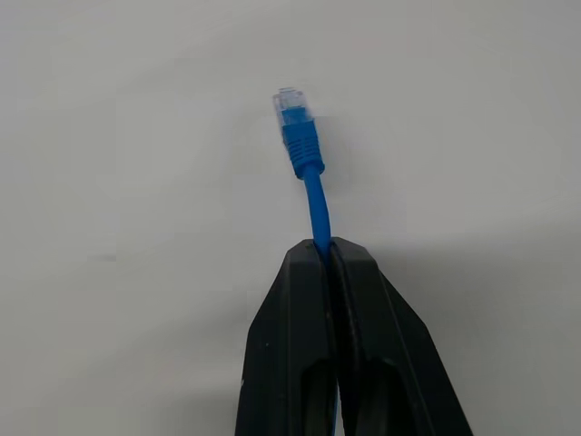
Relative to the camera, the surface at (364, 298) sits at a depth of 3 inches.
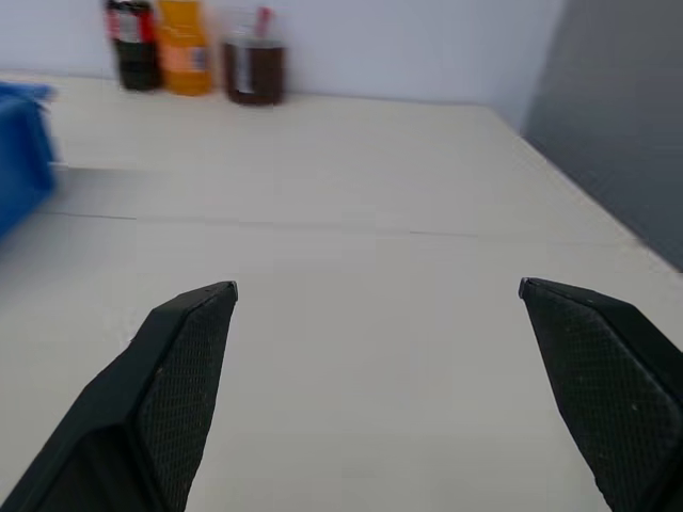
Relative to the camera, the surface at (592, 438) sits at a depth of 3 inches.
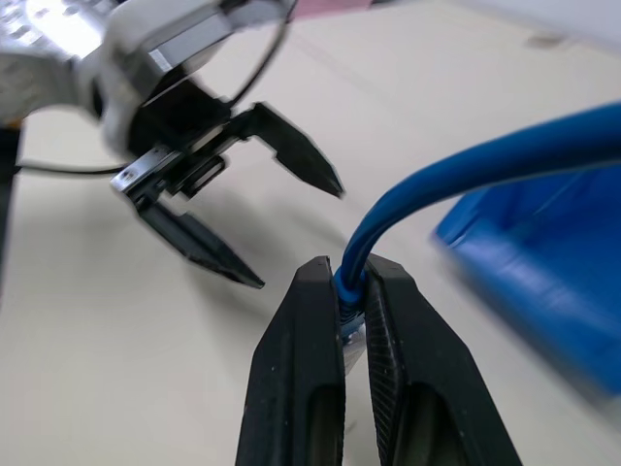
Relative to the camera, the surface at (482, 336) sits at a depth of 9 inches.
